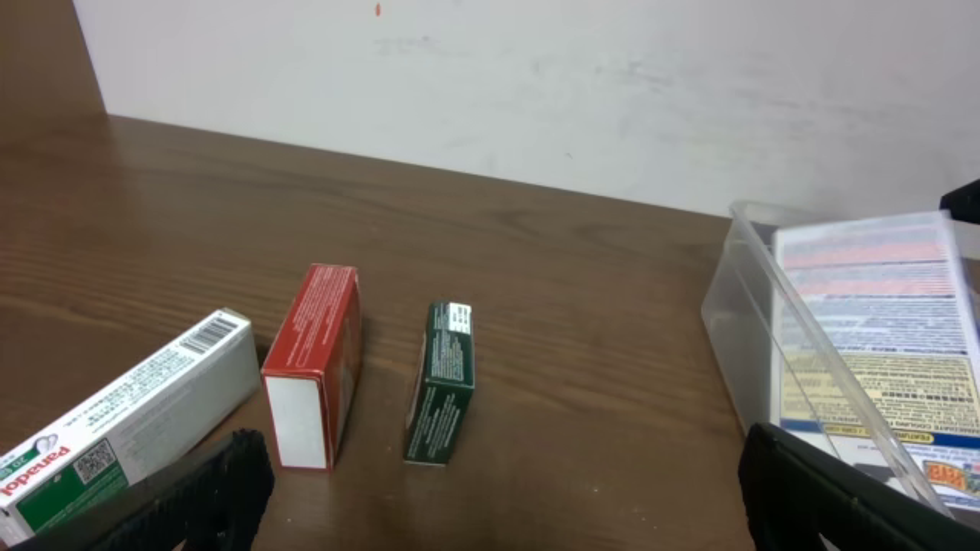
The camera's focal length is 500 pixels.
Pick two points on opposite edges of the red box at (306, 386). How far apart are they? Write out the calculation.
Real size ≈ 10.9 cm
Opposite edges: (285, 466), (339, 266)
Size in pixels = √((339 - 285)² + (466 - 266)²) = 207 px
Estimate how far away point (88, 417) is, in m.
0.211
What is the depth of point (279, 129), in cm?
60.8
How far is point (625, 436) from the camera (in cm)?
30.5
